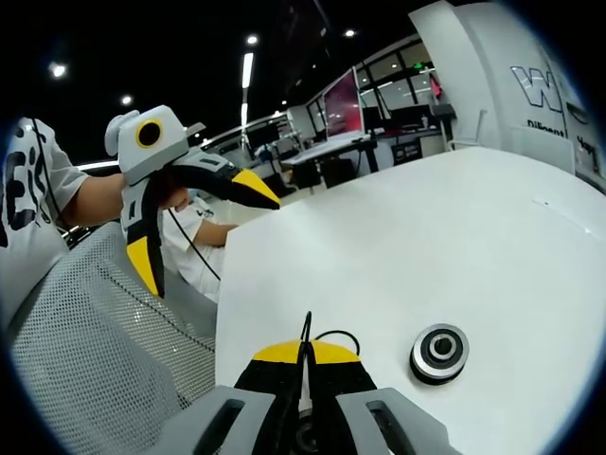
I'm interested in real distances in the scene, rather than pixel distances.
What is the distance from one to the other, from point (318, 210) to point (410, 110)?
273.0 centimetres

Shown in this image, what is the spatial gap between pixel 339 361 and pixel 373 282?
0.426 ft

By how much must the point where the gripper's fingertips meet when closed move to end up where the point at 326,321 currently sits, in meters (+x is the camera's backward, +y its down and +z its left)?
(-0.046, 0.013, -0.015)

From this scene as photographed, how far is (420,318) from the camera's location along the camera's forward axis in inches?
5.41

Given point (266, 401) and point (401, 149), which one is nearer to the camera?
point (266, 401)

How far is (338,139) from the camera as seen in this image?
0.674m

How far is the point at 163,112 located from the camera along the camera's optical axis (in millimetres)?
127

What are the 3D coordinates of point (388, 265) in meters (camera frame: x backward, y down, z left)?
(-0.207, 0.028, -0.092)

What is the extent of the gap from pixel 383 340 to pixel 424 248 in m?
0.129

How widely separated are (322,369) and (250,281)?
213 millimetres

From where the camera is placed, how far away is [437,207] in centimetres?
27.8

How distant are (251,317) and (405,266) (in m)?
0.178

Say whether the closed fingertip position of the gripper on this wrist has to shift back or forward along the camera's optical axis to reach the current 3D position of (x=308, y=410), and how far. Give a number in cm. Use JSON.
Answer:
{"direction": "back", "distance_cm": 3.6}

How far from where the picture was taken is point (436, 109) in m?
1.442

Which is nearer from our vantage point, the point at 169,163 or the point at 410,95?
the point at 169,163

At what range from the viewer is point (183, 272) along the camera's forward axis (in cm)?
70.5

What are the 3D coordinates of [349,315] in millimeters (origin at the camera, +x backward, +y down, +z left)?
(-169, 68, -40)

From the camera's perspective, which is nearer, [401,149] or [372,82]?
[401,149]

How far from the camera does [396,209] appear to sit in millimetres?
317

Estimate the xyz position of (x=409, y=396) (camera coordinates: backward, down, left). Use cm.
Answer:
(-8.7, 10.2, -6.8)

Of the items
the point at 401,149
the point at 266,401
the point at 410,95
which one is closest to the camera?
the point at 266,401

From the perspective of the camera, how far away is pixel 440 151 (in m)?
1.634

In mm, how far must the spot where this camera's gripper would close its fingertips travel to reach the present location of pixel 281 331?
62

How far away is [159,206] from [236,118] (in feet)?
16.745

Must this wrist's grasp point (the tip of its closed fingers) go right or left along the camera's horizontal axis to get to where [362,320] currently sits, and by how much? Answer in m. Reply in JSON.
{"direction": "right", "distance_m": 0.045}

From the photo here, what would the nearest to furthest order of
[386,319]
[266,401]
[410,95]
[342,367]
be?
[266,401] → [342,367] → [386,319] → [410,95]

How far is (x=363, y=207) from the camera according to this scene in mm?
362
